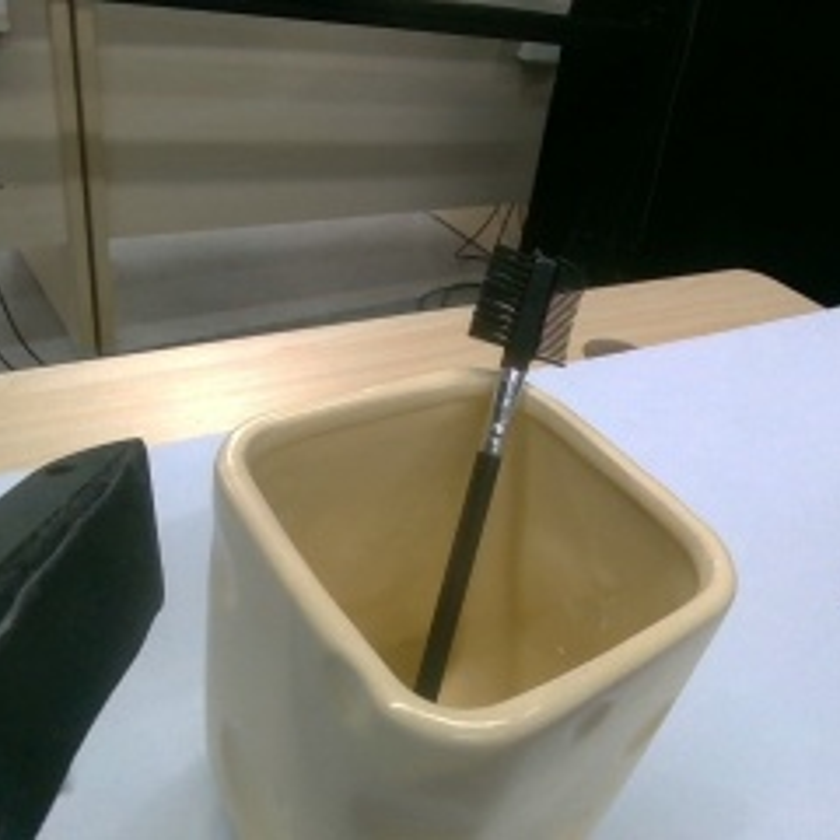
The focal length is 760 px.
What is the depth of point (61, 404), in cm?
34.1
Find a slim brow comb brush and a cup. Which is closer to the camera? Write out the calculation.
Slim brow comb brush: pixel (533, 288), depth ≈ 17.2 cm
Cup: pixel (348, 761), depth ≈ 11.5 cm
Compare the depths: 11.5 < 17.2
Closer to the camera: cup
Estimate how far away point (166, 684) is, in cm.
21.9
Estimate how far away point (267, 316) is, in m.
1.682
